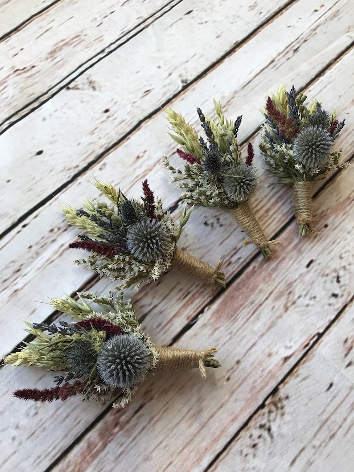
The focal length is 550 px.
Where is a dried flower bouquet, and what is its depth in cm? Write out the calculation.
Pixel: (99, 352)
Opposite edges: (9, 354), (212, 352)
Size in the image = √((212 − 9)² + (354 − 352)²) = 203 px
Real size ≈ 13.4 cm
Distance from the camera = focal length × real size ÷ size in the image = 550 × 13.4 ÷ 203 = 36.3 cm
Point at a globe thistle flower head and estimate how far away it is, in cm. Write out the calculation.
Pixel: (123, 361)
Opposite edges: (108, 383), (139, 338)
Size in the image = √((139 − 108)² + (383 − 338)²) = 55 px
Real size ≈ 3.5 cm
Distance from the camera = focal length × real size ÷ size in the image = 550 × 3.5 ÷ 55 = 35.0 cm
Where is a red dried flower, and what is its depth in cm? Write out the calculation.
Pixel: (51, 392)
Opposite edges: (15, 396), (84, 388)
Size in the image = √((84 − 15)² + (396 − 388)²) = 69 px
Real size ≈ 4.4 cm
Distance from the camera = focal length × real size ÷ size in the image = 550 × 4.4 ÷ 69 = 35.1 cm
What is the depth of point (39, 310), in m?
0.393
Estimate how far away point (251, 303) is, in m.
0.395
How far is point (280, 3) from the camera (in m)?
0.450
